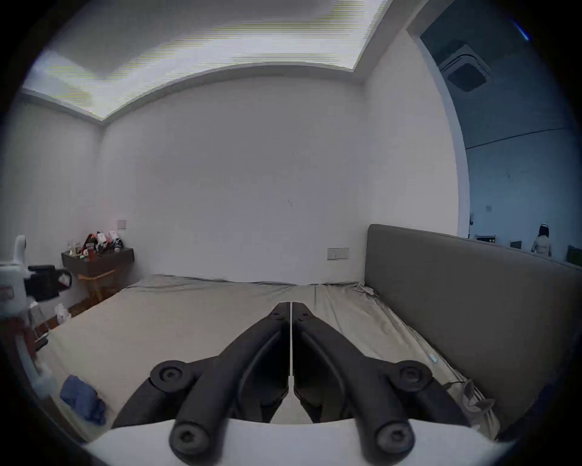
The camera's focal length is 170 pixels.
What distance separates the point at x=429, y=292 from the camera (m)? The camera sees the point at x=429, y=292 at a depth of 0.59m.
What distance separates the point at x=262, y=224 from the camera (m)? The camera sees the point at x=262, y=224 at a depth of 1.32m.
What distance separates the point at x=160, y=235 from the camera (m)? The camera sees the point at x=160, y=235 at a depth of 1.29m.
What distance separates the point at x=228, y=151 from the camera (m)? The camera sees the point at x=228, y=151 at a depth of 1.24m.
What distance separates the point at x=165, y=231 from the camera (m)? The camera sees the point at x=165, y=231 at a depth of 1.29m.
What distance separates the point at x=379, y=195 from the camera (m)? The camera sees the point at x=379, y=195 at a depth of 1.23m.
